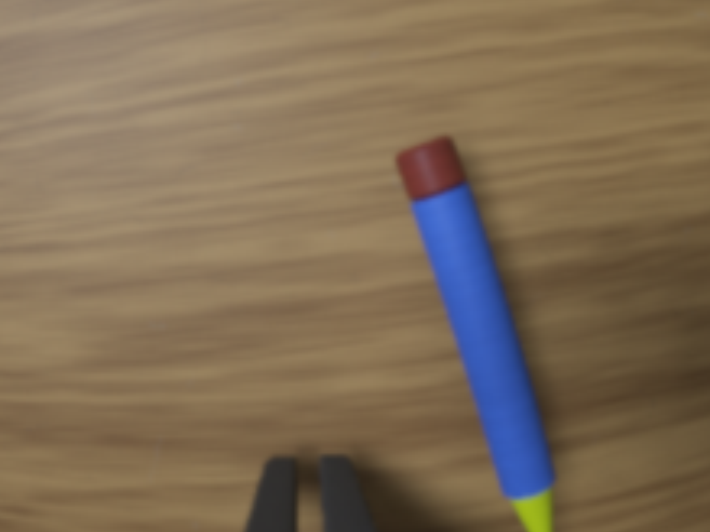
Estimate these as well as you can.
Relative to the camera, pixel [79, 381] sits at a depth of 4.6 in.
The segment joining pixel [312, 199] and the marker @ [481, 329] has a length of 1.5 in.
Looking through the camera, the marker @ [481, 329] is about 4.0 in away.
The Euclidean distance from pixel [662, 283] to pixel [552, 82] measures 1.8 in.
